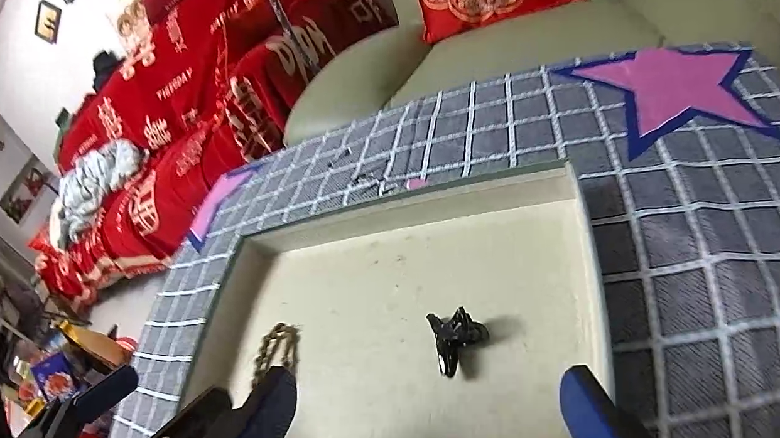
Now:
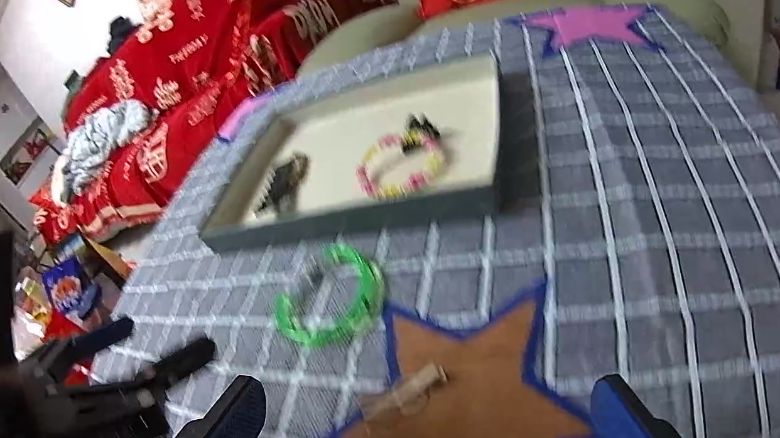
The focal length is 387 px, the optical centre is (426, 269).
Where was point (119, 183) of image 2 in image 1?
[112, 234]
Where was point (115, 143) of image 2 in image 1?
[108, 188]
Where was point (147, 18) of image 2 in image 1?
[130, 52]
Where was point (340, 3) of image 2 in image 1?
[332, 26]
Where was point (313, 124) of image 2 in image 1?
[303, 255]
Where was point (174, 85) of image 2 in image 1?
[163, 123]
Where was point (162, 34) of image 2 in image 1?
[145, 69]
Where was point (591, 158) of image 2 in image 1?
[732, 405]
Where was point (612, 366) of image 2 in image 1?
out of view
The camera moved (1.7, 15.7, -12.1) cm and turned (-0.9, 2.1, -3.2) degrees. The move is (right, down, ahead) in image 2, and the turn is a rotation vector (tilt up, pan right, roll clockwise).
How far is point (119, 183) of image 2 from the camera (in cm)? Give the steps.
Match in image 1: (112, 234)
Lens distortion: too large to triangulate
Estimated depth: about 138.9 cm
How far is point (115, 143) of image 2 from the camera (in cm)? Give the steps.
Match in image 1: (108, 188)
Lens distortion: too large to triangulate
Estimated depth: about 153.6 cm
